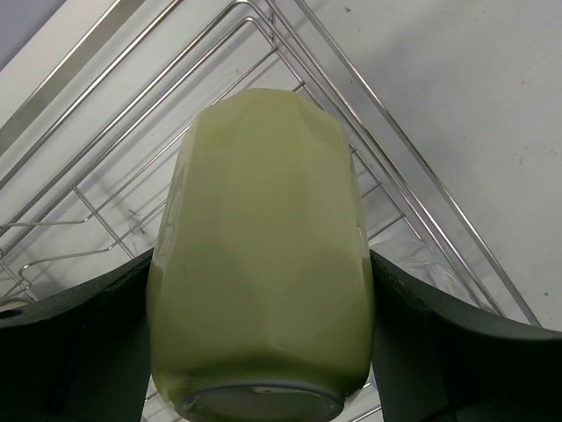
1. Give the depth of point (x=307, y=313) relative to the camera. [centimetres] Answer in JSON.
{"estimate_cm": 8.8}
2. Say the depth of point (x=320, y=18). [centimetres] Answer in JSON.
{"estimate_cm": 25.1}
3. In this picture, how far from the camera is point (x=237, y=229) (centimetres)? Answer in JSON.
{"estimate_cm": 9.7}
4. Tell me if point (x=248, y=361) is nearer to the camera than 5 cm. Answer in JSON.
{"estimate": false}
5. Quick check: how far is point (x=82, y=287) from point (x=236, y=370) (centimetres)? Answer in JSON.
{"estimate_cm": 5.1}
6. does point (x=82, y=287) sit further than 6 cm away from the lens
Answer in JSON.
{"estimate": true}
